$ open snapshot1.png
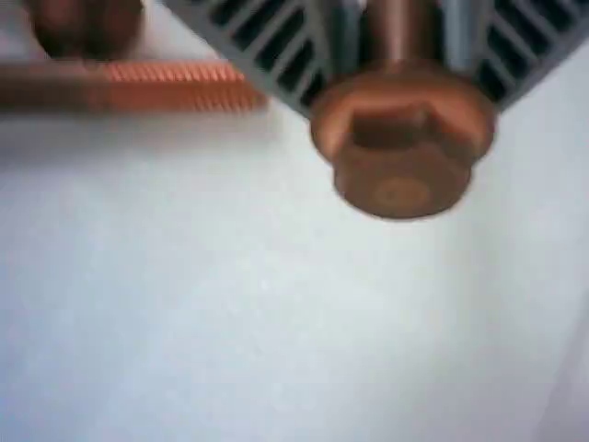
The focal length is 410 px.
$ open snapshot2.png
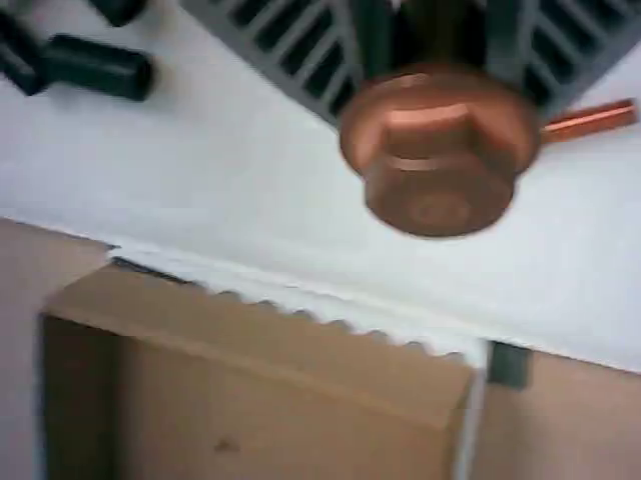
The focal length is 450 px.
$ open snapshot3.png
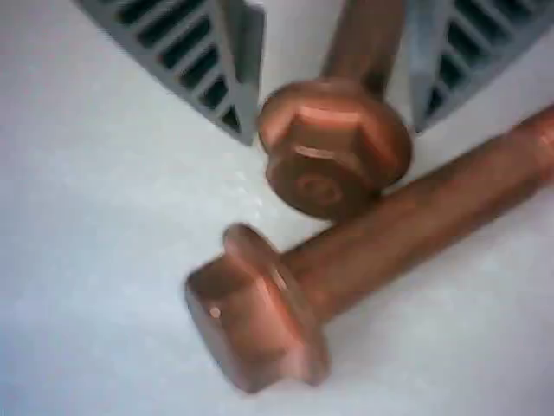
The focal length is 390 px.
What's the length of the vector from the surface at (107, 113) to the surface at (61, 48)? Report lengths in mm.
Somewhere around 25 millimeters.
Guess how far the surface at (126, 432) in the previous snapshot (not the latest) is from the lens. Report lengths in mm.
275 millimeters or so.
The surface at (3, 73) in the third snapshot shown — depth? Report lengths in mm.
The surface at (3, 73) in the third snapshot shown sits about 135 millimeters away.
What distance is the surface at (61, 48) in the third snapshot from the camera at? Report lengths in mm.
About 133 millimeters from the camera.
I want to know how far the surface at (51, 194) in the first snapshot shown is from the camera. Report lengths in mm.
Somewhere near 186 millimeters.
